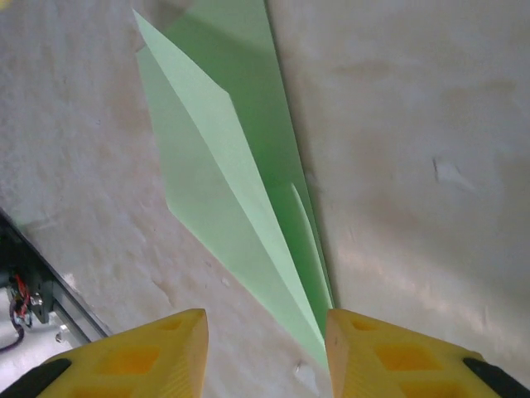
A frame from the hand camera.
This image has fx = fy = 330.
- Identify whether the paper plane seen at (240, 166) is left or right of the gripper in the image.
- left
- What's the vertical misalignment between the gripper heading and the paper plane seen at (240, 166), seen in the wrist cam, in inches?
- up by 0.7 inches
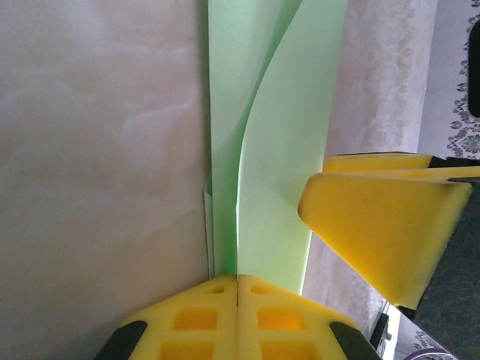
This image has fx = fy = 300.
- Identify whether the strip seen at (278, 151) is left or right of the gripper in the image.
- right
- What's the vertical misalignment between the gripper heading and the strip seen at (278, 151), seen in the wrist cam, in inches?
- up by 1.5 inches
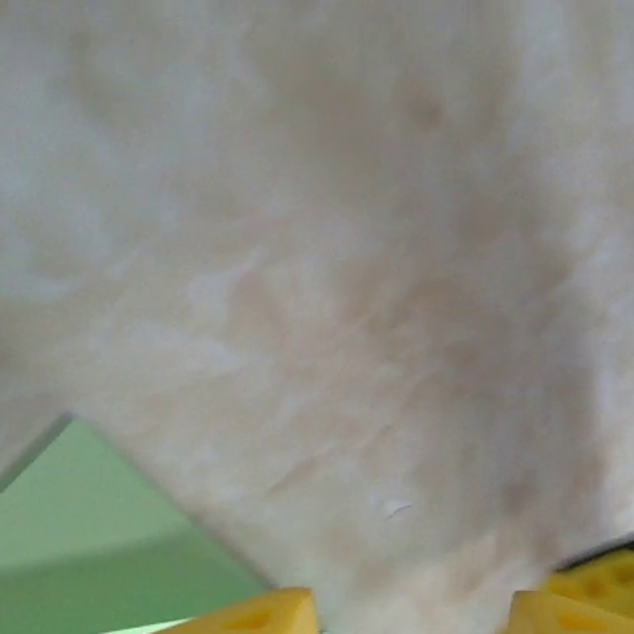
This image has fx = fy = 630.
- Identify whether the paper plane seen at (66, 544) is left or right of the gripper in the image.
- left
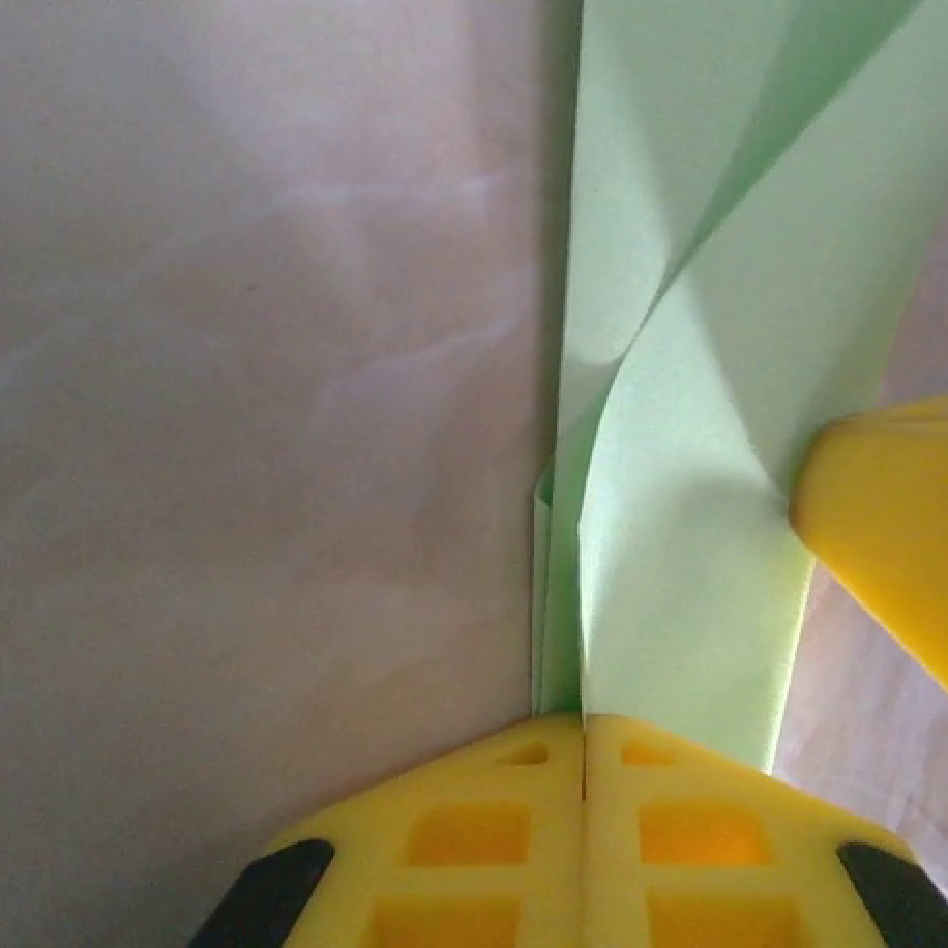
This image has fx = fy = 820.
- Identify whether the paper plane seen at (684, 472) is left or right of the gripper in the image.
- right
